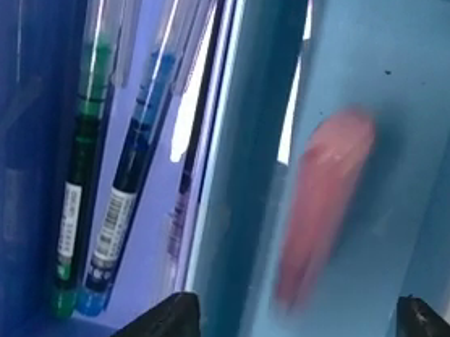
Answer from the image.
Set the gripper width for the pink capsule: how wide is it? Roughly is fine.
=> 2 centimeters
What would a ruler say the pink capsule is, lengthwise? Roughly is fine.
=> 8 centimeters
